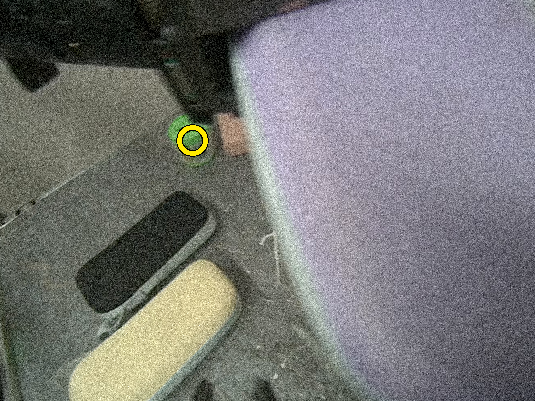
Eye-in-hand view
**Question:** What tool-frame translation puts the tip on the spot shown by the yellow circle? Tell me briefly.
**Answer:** 6.9 cm left, 2.7 cm up and 35.6 cm forward, gripper frame.

